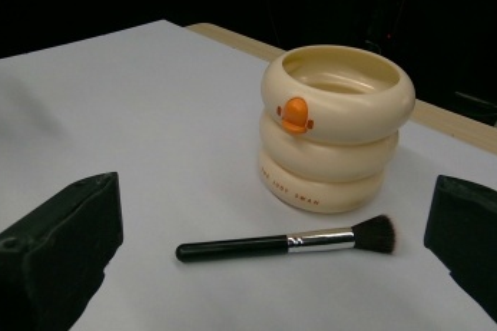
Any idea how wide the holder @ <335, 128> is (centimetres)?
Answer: 9.1
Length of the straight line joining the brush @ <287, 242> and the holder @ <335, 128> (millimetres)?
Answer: 82
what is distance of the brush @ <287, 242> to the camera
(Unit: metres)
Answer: 0.208
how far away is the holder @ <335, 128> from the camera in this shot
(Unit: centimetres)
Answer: 18.5
